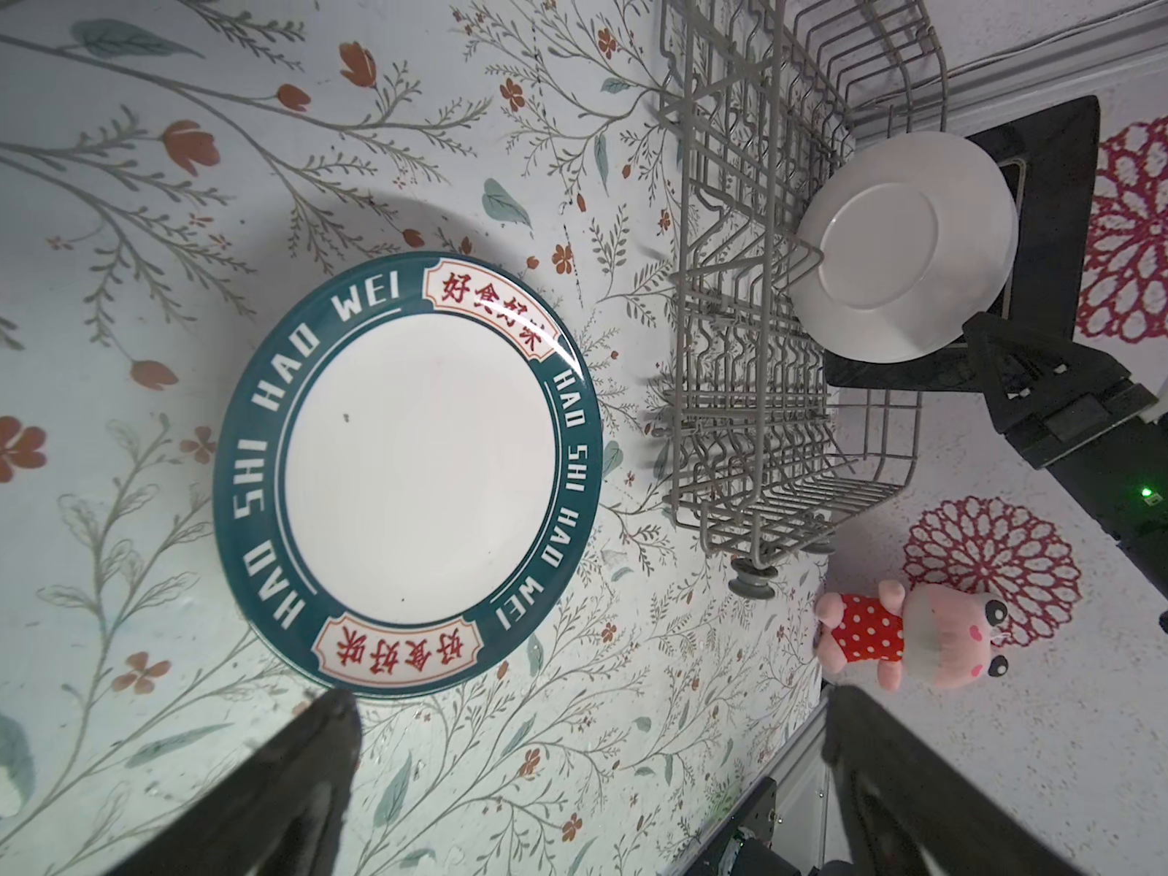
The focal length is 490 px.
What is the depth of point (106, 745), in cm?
15.9
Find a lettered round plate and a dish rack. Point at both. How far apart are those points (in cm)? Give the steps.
Lettered round plate: pixel (409, 451), depth ≈ 21.6 cm
Dish rack: pixel (812, 77), depth ≈ 47.2 cm
Offset in the image plane ≈ 43.7 cm
Depth offset = 47.2 - 21.6 = 25.6 cm
Distance = √(offset in the image plane² + depth offset²) = √(43.7² + 25.6²) = 50.6 cm
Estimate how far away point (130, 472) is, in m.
0.16
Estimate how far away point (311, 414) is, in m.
0.18
